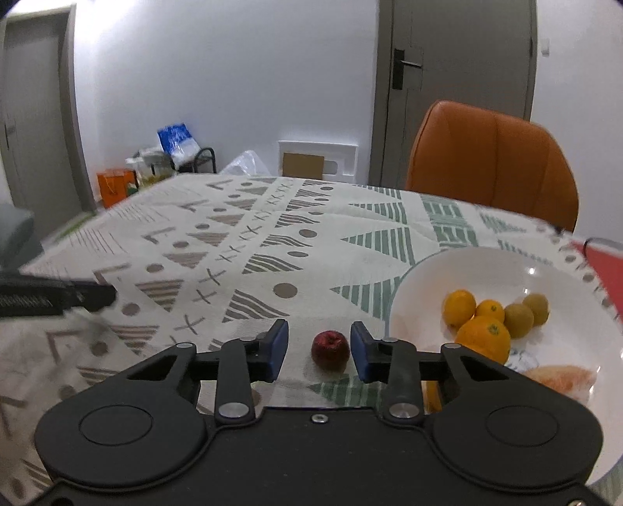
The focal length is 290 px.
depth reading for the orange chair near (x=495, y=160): 59.2 cm
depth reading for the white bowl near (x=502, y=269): 21.3 cm
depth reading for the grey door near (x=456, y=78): 119.4 cm
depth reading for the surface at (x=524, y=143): 55.4 cm
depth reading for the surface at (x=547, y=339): 17.4 cm
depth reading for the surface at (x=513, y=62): 103.4 cm
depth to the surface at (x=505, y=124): 57.0 cm
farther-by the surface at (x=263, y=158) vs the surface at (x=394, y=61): 46.8 cm
